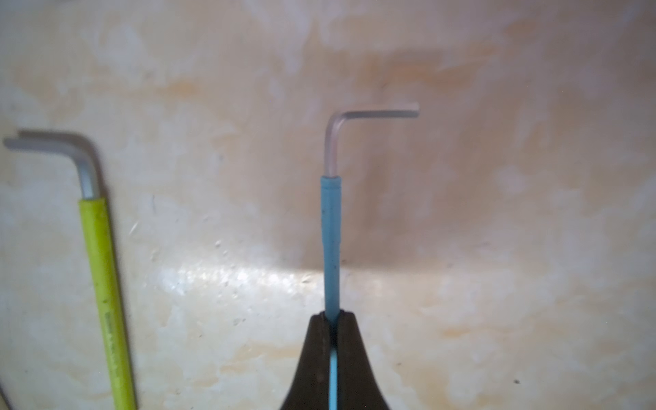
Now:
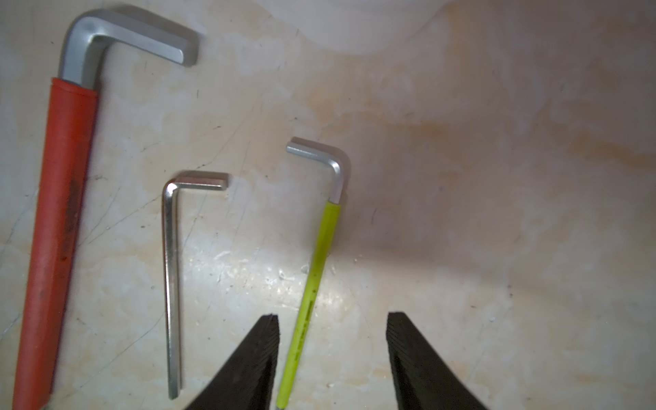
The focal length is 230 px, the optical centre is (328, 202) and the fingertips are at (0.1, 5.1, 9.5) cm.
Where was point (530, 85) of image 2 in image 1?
[286, 8]
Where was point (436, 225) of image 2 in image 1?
[230, 200]
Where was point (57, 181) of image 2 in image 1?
out of view
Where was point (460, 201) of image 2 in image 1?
[249, 167]
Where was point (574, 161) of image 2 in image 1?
[368, 92]
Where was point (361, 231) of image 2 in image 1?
[147, 224]
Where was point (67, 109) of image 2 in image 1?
out of view
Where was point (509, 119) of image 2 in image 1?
[273, 55]
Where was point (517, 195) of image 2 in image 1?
[314, 147]
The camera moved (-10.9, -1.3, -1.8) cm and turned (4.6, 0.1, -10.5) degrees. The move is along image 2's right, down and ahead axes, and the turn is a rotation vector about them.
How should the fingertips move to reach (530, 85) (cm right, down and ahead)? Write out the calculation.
Same point in image 1: (286, 8)
Lens distortion: small
With the camera's turn undone = (286, 8) rotated by (-4.6, -0.1, 10.5) degrees = (320, 34)
Disparity in x = 320 - 530 = -210 px
Pixels from centre = 320 - 328 = -8 px
Depth = (focal length * move right - pixels from centre * move ahead) / disparity = (230 * (-10.9) - (-8) * (-1.8)) / (-210) = (-2507 - 14.4) / (-210) = -2521.4 / (-210) = 12.0 cm
Right of the camera ≈ 10.6 cm
Down from the camera ≈ -5.7 cm
Offset = (right, down, depth) - fingertips = (10.6, -5.7, 12.0) - (0.1, 5.1, 9.5) = (10.5, -10.8, 2.5) cm
Between the fingers? no
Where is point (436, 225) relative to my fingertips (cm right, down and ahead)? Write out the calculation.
Same point in image 1: (230, 200)
Lens distortion: small
With the camera's turn undone = (230, 200) rotated by (-4.6, -0.1, 10.5) degrees = (230, 200)
Disparity in x = 230 - 436 = -206 px
Pixels from centre = 230 - 328 = -98 px
Depth = (focal length * move right - pixels from centre * move ahead) / disparity = (230 * (-10.9) - (-98) * (-1.8)) / (-206) = (-2507 - 176.4) / (-206) = -2683.4 / (-206) = 13.0 cm
Right of the camera = (x - centre x) * depth / focal length = (436 - 328) * 13.0 / 230 = 6.1 cm
Down from the camera = (y - centre y) * depth / focal length = (225 - 202) * 13.0 / 230 = 1.3 cm
Offset = (right, down, depth) - fingertips = (6.1, 1.3, 13.0) - (0.1, 5.1, 9.5) = (6.0, -3.8, 3.5) cm
Between the fingers? no
